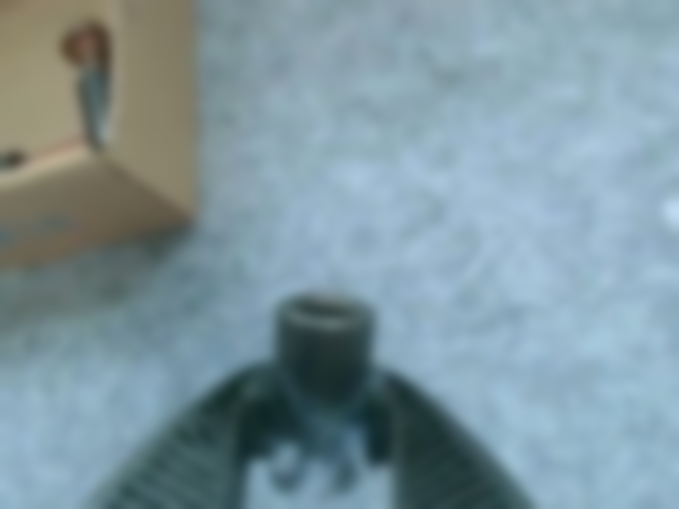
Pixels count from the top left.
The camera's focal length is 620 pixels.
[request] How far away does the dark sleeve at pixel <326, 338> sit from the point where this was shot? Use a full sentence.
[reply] The dark sleeve at pixel <326, 338> sits 10.2 cm from the camera.
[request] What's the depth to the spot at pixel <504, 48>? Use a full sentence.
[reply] From the viewpoint of this photo, the spot at pixel <504, 48> is 19.4 cm away.
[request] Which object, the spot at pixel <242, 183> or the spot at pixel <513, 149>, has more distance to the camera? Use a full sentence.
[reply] Between the spot at pixel <242, 183> and the spot at pixel <513, 149>, the greater distance from the camera belongs to the spot at pixel <242, 183>.
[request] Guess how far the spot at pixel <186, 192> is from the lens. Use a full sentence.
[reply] Relative to the camera, the spot at pixel <186, 192> sits at a depth of 21.2 cm.
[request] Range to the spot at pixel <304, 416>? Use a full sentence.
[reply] Along the camera's viewing axis, the spot at pixel <304, 416> is 10.4 cm out.
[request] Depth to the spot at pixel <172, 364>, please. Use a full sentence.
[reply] The estimated depth of the spot at pixel <172, 364> from the camera is 20.2 cm.
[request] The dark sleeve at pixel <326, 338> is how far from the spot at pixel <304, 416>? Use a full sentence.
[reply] The dark sleeve at pixel <326, 338> lies at a distance from the spot at pixel <304, 416> of about 1.4 cm.
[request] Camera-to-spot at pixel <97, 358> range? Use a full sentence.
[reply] The range from the camera to the spot at pixel <97, 358> is 21.3 cm.
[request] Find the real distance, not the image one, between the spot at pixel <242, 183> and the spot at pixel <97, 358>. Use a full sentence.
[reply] distance from the spot at pixel <242, 183> to the spot at pixel <97, 358> is roughly 7.7 cm
